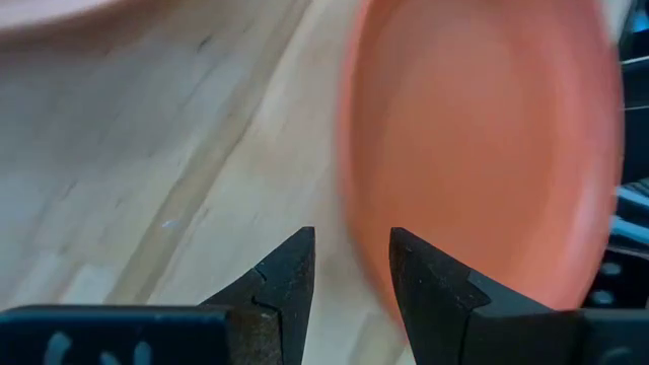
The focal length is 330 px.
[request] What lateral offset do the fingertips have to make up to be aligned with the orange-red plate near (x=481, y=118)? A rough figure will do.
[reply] right: 0.07m
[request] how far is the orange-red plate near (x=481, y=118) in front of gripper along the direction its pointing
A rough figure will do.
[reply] 0.07m
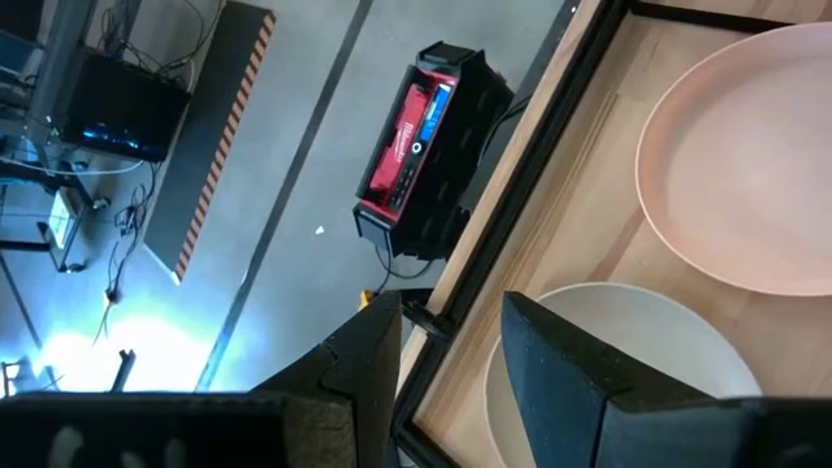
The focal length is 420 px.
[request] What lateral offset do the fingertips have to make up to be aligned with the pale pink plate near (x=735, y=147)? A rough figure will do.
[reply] right: 0.23m
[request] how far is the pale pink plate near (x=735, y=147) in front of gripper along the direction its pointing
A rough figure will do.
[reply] 0.23m
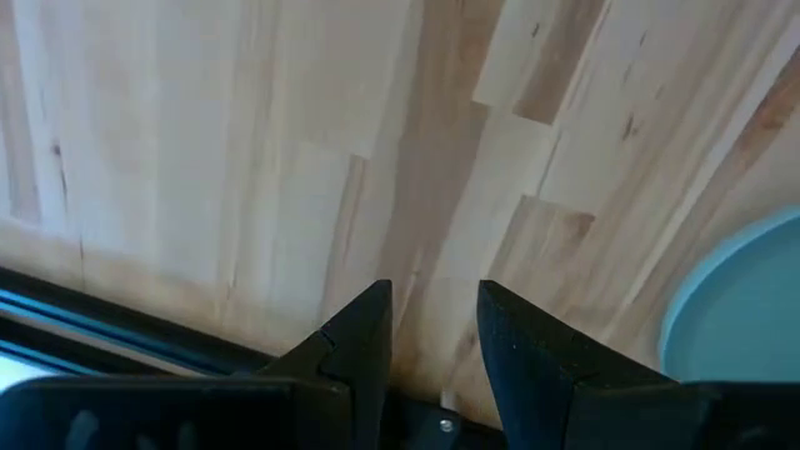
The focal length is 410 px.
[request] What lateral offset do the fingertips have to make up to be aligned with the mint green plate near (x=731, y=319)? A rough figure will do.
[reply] right: 0.18m
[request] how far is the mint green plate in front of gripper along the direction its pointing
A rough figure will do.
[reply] 0.11m
